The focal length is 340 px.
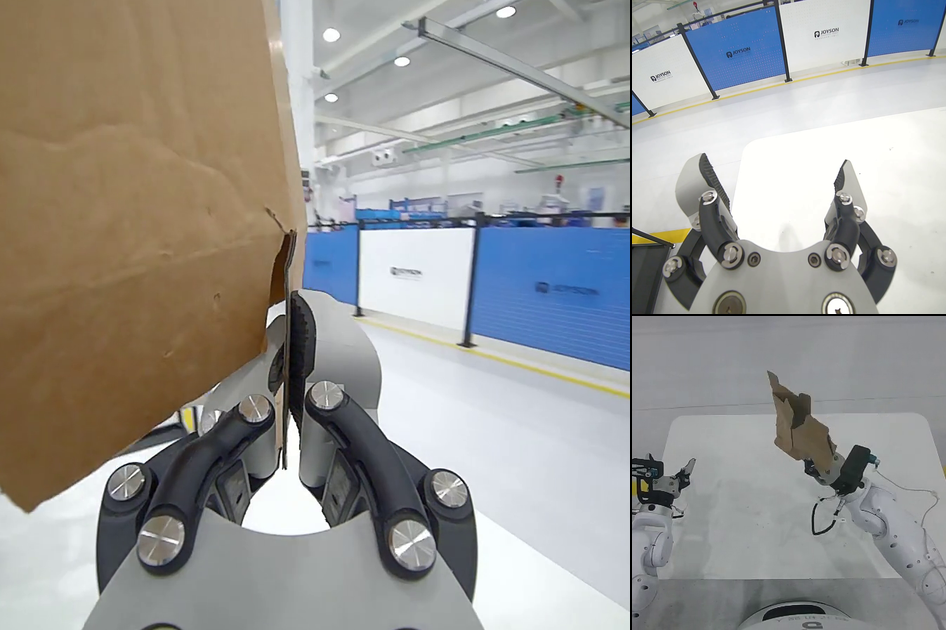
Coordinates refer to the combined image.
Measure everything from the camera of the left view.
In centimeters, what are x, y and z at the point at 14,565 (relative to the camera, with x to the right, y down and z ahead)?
(-35.2, 29.3, 35.9)

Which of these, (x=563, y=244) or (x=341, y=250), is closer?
(x=563, y=244)

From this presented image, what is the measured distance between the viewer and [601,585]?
3.289 feet

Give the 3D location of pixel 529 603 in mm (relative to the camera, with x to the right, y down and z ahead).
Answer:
(218, 295, 338)

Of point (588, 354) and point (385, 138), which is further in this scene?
point (385, 138)

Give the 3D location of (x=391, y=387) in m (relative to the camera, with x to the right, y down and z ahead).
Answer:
(0.457, 0.484, 2.254)

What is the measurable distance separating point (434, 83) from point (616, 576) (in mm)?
6350

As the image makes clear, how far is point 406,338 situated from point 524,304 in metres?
0.997

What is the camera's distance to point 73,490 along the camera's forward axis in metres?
0.478

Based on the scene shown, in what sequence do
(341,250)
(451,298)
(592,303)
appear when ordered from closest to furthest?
(592,303) < (451,298) < (341,250)

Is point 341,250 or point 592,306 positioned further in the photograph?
point 341,250

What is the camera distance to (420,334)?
10.821 ft

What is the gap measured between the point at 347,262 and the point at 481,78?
4122 millimetres

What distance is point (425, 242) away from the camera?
3154mm

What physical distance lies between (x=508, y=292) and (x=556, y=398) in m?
0.907

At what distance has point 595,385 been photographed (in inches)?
89.82

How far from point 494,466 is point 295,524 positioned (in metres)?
1.432

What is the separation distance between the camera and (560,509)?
1.306m

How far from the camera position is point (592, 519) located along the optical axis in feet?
4.111

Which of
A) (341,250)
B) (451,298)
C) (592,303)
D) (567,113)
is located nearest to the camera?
(592,303)

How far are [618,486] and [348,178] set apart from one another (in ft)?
17.682

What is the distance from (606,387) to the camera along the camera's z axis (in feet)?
7.343

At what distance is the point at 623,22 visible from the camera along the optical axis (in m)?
4.163
